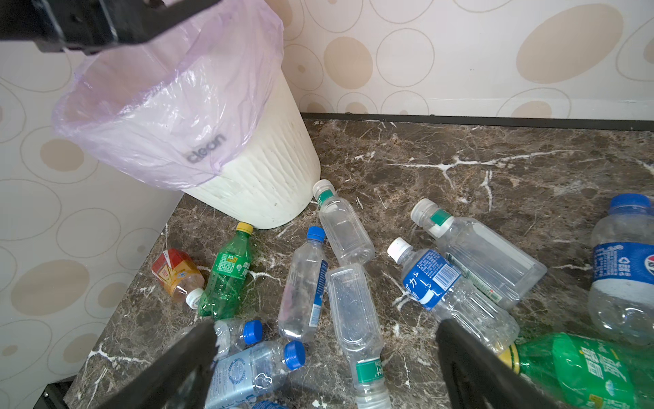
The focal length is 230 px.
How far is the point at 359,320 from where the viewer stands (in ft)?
0.975

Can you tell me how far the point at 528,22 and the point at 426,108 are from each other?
187 millimetres

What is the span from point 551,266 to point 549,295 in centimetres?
3.6

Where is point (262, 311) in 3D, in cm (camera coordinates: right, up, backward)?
(-11.2, -17.9, -40.1)

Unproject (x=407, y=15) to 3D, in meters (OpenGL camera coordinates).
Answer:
(0.128, 0.276, -0.361)

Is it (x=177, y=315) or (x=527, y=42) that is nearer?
(x=527, y=42)

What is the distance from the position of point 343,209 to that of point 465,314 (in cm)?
20.1

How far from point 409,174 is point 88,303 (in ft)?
2.456

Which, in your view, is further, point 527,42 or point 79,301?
point 79,301

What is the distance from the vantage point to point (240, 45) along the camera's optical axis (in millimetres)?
227

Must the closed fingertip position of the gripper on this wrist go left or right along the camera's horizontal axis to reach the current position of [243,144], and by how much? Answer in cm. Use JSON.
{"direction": "left", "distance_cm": 9.8}

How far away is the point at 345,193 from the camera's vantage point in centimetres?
45.0

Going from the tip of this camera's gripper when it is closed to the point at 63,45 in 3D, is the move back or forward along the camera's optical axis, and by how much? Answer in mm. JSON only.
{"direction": "forward", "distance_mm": 34}

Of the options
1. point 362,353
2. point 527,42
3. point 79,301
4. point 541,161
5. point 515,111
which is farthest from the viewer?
point 79,301

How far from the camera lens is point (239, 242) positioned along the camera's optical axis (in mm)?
426

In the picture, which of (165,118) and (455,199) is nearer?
(165,118)

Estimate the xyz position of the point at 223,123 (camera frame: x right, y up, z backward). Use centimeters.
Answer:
(-10.9, 7.7, -24.0)

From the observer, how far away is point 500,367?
6.6cm

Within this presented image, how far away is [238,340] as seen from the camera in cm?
35.4

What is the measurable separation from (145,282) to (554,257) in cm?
75.4

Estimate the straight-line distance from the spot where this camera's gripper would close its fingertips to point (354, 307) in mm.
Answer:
230

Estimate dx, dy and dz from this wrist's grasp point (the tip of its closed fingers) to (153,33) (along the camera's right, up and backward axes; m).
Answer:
(-0.102, 0.145, -0.042)

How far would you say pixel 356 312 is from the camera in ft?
0.993

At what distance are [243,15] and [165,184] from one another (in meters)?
0.212

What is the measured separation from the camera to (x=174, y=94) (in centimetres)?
20.5

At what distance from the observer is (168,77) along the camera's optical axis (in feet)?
0.662

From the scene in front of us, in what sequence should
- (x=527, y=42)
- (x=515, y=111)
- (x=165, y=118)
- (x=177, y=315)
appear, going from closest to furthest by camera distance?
(x=165, y=118) < (x=527, y=42) < (x=515, y=111) < (x=177, y=315)
